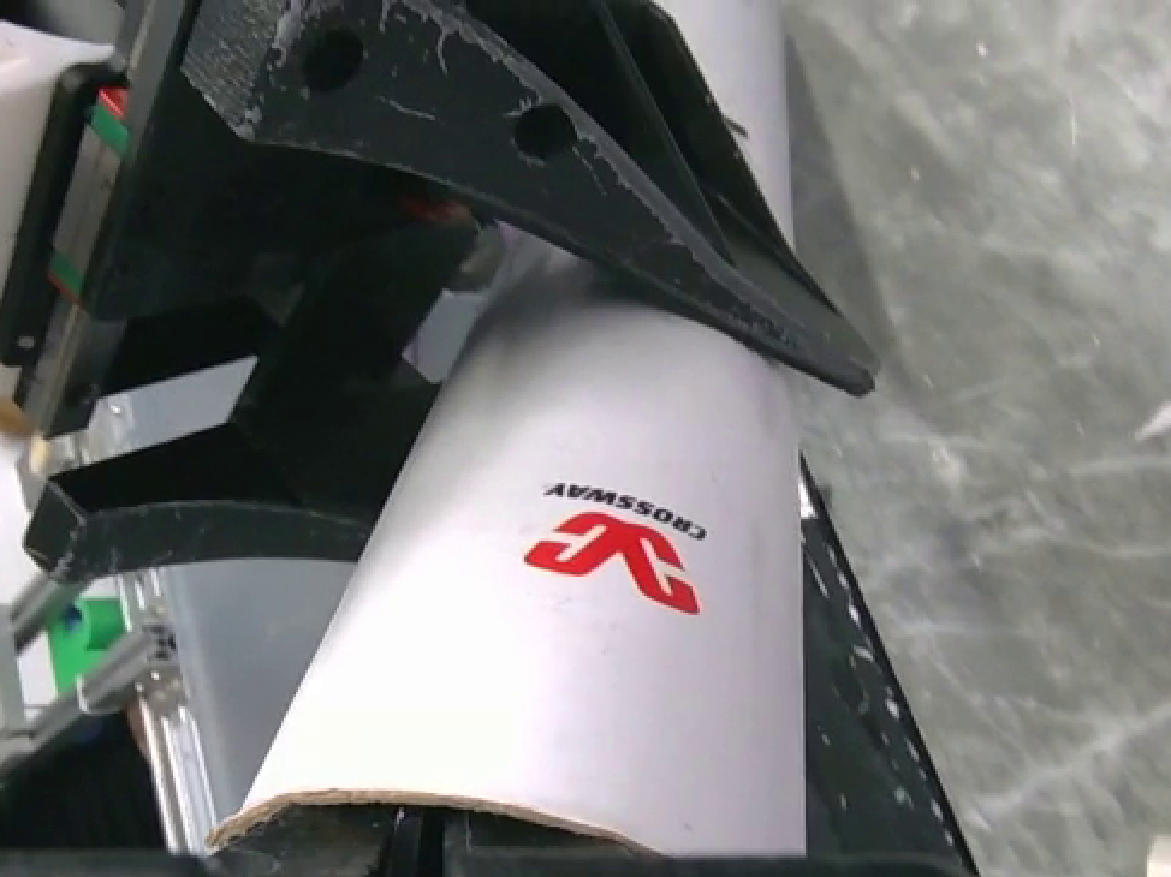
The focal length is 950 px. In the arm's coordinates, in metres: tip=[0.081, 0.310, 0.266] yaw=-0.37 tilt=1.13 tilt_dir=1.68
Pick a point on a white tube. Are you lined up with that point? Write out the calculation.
White tube: pixel (595, 652)
Spot straight below the gripper: (993, 651)
Error right in the picture ≈ 0.048 m, ignoring height (the point only appears left of the landing spot because of the viewpoint)
Error up in the picture ≈ 0.008 m
Picture right, in the arm's axes = (cos(yaw), sin(yaw)) = (cos(-0.37), sin(-0.37)) = (0.932, -0.362)
Picture up, in the arm's axes = (-sin(yaw), cos(yaw)) = (0.362, 0.932)
Move = error right × picture right + error up × picture up = 0.048 × (0.932, -0.362) + 0.008 × (0.362, 0.932) = (0.048, -0.010) m
Goal = tip + move = (0.081, 0.310) + (0.048, -0.010) = (0.129, 0.300) m
Length of the move = √(0.048² + (-0.010)²) = 0.049 m
Lined up (within 0.02 m)? 0.049 ≥ 0.02, so no
